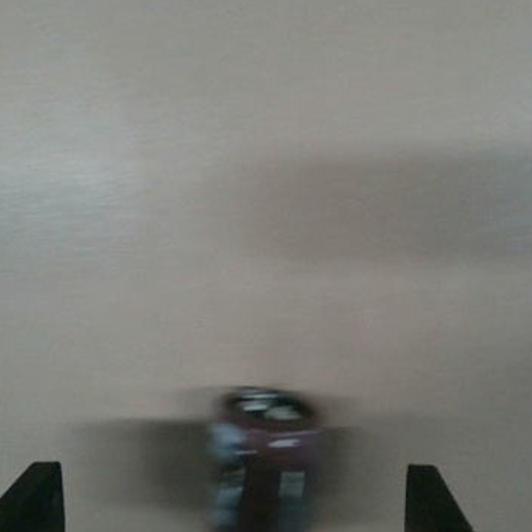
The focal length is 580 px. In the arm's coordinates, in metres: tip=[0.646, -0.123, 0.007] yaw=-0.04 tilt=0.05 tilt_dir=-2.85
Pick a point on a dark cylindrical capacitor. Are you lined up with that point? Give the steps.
Dark cylindrical capacitor: pixel (263, 433)
Where the gripper would land: (234, 495)
Error right in the picture ~ 0.009 m
Error up in the picture ~ 0.024 m
Picture right, in the arm's axes = (cos(yaw), sin(yaw)) = (cos(-0.04), sin(-0.04)) = (0.999, -0.040)
Picture up, in the arm's axes = (-sin(yaw), cos(yaw)) = (0.040, 0.999)
Move = error right * picture right + error up * picture up = 0.009 * (0.999, -0.040) + 0.024 * (0.040, 0.999) = (0.010, 0.024) m
Goal = tip + move = (0.646, -0.123) + (0.010, 0.024) = (0.656, -0.099) m
Length of the move = sqrt(0.010**2 + 0.024**2) = 0.026 m
Lined up (within 0.02 m)? 0.026 >= 0.02, so no
